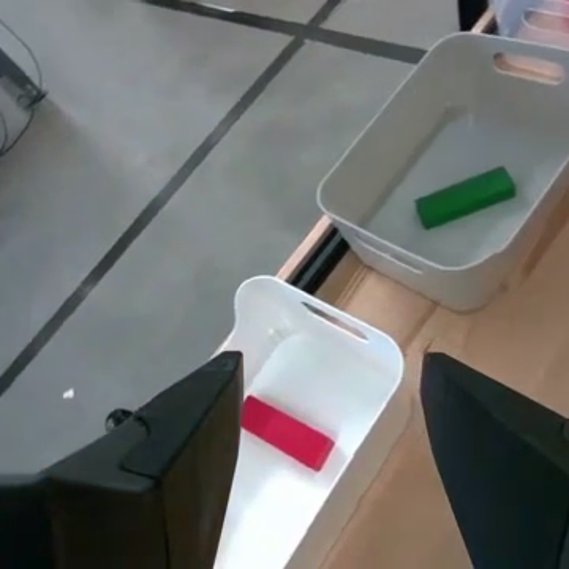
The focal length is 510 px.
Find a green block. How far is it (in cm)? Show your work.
Pixel: (465, 196)
Endpoints: (418, 216), (513, 179)
Apparent size = √((513 − 418)² + (216 − 179)²) = 102 px
True size ≈ 7.7 cm
Depth = focal length × true size / apparent size = 510 × 7.7 / 102 = 38.5 cm
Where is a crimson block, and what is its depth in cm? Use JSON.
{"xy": [290, 433], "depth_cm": 37.7}
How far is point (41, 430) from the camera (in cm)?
163.9
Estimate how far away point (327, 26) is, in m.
2.076
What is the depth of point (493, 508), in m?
0.078
